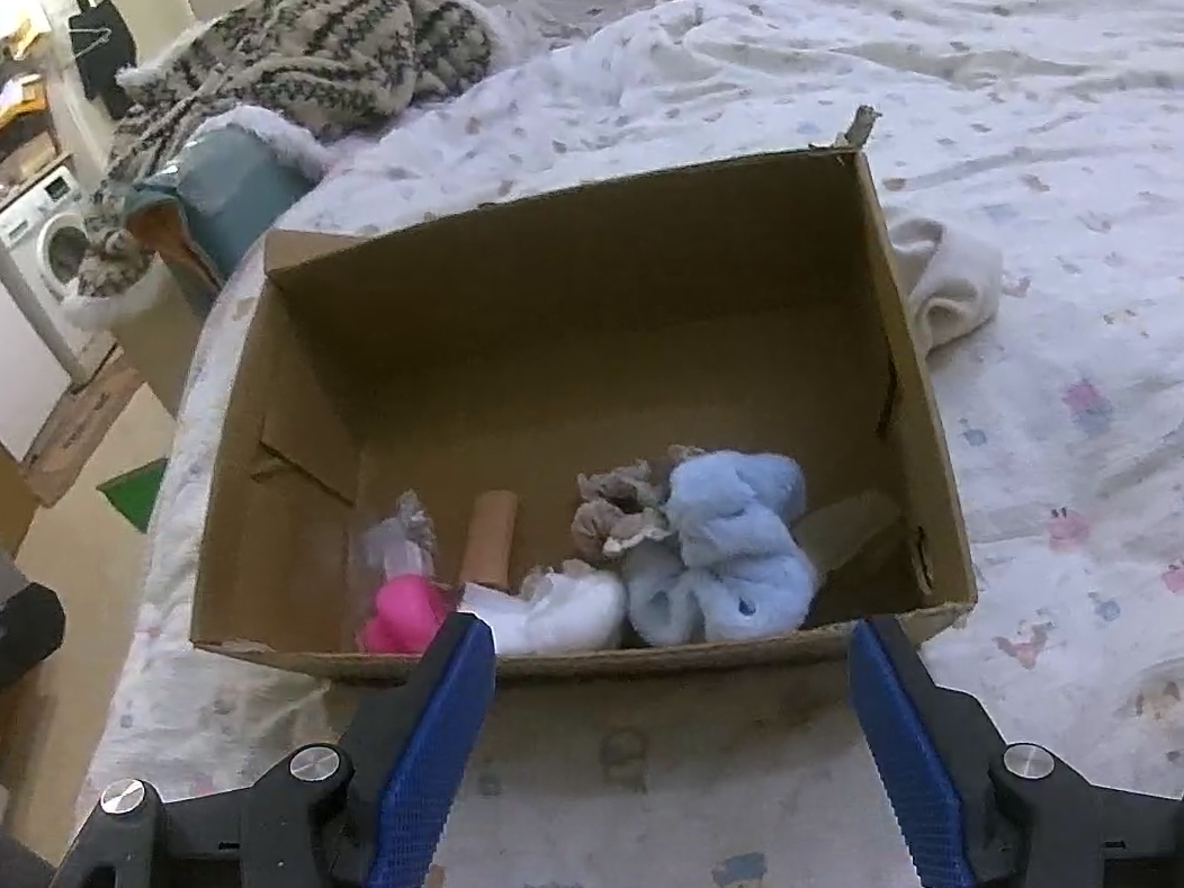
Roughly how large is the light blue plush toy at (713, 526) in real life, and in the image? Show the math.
Physical size ≈ 6.2 cm
Endpoints: (705, 455), (726, 640)
Size in pixels = √((726 − 705)² + (640 − 455)²) = 186 px
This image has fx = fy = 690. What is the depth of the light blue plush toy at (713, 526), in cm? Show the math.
Depth = focal length × physical size / size in pixels = 690 × 6.2 / 186 = 23.0 cm
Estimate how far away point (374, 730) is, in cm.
8.1
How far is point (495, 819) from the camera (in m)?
0.236
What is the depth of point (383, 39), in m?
0.791
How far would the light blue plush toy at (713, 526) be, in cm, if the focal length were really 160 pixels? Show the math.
Depth = focal length × physical size / size in pixels = 160 × 6.2 / 186 = 5.3 cm
